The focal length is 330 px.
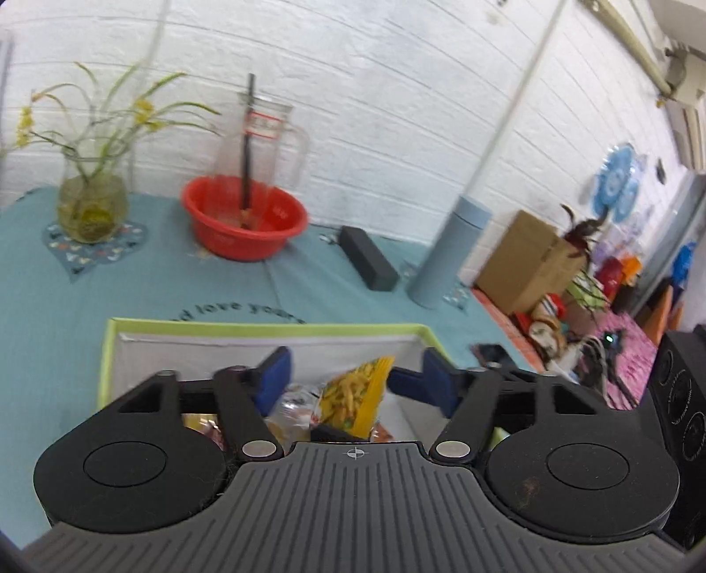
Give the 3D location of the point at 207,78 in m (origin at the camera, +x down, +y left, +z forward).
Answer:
(-0.297, 0.229, 0.389)

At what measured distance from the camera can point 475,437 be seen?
0.214ft

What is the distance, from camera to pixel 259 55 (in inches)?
15.66

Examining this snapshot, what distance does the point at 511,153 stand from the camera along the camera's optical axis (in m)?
0.685

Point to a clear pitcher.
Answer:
(265, 146)

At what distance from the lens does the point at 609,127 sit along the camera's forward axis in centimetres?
74.2

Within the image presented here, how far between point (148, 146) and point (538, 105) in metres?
0.808

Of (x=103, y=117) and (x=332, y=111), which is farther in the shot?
(x=332, y=111)

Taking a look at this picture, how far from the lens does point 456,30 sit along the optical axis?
1.506 feet

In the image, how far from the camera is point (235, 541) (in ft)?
0.116

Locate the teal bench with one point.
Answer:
[44, 309]

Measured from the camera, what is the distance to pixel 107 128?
0.292 metres

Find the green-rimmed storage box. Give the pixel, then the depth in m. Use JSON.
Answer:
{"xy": [106, 353], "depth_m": 0.157}

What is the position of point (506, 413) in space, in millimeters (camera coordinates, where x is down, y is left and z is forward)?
(43, -46, 89)

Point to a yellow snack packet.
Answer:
[358, 392]

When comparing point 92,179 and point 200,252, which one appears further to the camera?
point 200,252

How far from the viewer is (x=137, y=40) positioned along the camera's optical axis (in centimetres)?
29.9

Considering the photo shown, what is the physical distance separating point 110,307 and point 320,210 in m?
0.424

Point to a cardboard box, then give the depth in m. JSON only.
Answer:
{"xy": [525, 260], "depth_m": 0.796}

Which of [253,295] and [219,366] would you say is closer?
[219,366]

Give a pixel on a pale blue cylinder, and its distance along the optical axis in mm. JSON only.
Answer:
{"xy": [450, 251], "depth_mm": 495}

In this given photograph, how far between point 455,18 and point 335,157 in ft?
1.168

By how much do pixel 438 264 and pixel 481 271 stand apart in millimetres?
469
